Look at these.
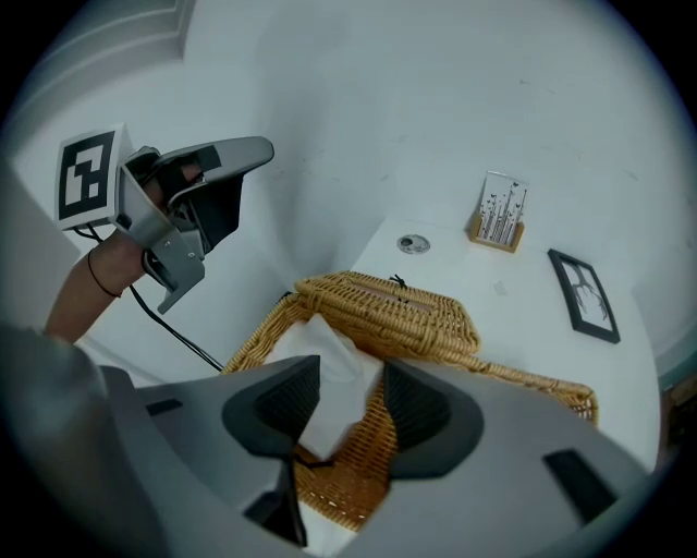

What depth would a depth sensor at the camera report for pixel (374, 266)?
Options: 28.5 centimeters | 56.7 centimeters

28.5 centimeters

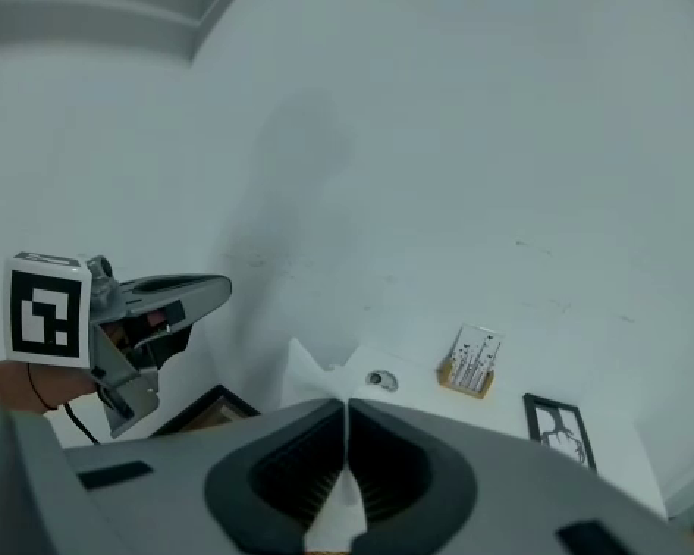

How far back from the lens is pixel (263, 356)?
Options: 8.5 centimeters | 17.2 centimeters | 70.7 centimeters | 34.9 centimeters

70.7 centimeters

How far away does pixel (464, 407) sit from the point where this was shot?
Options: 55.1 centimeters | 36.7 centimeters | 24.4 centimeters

36.7 centimeters

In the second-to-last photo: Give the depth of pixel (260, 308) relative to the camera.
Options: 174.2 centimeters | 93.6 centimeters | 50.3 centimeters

93.6 centimeters

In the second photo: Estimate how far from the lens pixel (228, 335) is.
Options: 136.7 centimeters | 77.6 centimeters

77.6 centimeters

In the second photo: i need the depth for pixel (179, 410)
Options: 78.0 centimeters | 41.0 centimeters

78.0 centimeters

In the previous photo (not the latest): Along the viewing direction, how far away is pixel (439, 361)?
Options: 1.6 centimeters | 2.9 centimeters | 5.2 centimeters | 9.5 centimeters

9.5 centimeters

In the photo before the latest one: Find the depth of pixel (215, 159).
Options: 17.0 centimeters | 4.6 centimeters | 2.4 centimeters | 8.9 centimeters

8.9 centimeters

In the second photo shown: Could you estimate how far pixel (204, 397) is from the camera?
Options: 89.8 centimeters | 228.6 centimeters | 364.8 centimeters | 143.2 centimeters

89.8 centimeters

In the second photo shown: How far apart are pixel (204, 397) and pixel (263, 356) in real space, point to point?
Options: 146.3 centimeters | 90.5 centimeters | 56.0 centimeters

56.0 centimeters

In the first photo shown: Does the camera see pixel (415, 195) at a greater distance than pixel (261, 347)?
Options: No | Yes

Yes

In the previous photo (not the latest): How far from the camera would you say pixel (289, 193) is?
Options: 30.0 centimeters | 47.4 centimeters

47.4 centimeters

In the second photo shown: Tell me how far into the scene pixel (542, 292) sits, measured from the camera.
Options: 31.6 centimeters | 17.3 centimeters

31.6 centimeters

